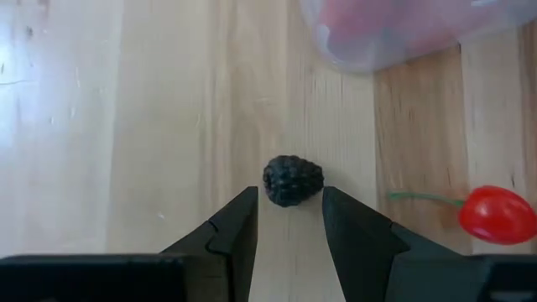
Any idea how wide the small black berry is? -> Approx. 27 mm.
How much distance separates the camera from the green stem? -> Approx. 126 mm.
